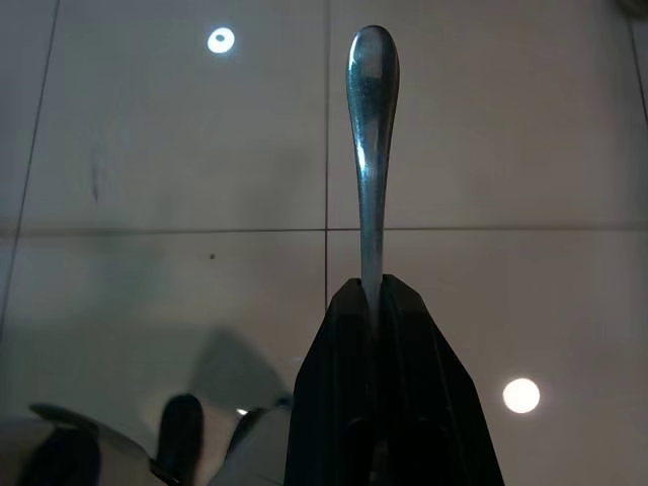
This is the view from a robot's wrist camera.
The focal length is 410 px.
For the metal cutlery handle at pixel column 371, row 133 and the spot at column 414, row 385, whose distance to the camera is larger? metal cutlery handle at pixel column 371, row 133
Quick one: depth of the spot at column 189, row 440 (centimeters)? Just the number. 66.9
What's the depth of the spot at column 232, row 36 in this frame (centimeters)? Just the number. 88.0
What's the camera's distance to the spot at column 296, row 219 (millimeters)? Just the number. 751
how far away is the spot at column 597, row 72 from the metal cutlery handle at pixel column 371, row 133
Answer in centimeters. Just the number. 99.4
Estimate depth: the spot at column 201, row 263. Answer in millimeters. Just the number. 761
